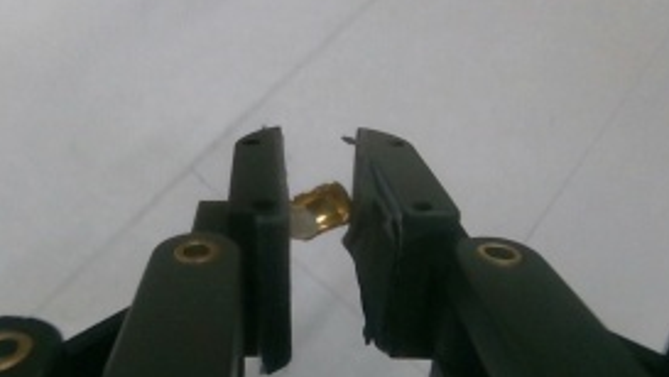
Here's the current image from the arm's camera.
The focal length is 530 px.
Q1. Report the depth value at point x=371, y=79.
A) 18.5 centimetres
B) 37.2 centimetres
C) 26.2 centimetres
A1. A) 18.5 centimetres

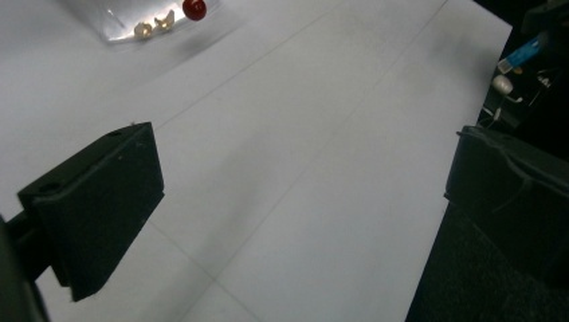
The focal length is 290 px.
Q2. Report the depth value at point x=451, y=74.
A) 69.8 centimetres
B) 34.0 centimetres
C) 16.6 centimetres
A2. B) 34.0 centimetres

